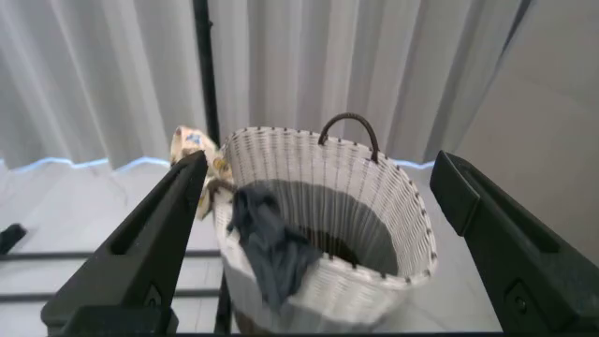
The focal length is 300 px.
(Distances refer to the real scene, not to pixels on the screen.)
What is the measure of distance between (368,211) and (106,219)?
910mm

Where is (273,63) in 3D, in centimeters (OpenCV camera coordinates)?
(-8.8, -40.3, 115.3)

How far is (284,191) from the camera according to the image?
81.3 centimetres

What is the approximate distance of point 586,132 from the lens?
761mm

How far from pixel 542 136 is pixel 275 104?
911mm

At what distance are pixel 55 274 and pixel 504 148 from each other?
144.0 cm

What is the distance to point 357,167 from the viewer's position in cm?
66.0

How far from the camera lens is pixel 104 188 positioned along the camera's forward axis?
118.4 cm

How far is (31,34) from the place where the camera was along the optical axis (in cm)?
104.0

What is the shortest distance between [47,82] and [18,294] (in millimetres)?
772

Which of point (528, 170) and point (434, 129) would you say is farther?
point (434, 129)

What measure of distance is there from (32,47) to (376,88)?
1.293 meters

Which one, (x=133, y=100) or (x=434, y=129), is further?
(x=434, y=129)

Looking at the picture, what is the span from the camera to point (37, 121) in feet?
4.084

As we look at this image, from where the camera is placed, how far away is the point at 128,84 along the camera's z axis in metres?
1.192

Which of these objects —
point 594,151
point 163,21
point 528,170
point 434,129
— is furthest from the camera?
point 434,129

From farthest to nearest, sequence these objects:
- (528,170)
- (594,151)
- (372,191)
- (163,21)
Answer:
(163,21)
(528,170)
(594,151)
(372,191)

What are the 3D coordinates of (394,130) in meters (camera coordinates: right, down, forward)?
(0.442, -0.172, 1.364)

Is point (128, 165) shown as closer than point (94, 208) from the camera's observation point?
No

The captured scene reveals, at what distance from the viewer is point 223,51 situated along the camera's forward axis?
1.120m

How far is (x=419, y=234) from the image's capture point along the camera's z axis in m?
0.508

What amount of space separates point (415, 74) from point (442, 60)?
117 millimetres

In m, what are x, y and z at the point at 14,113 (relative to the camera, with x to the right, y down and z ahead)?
(-1.131, -0.220, 1.198)
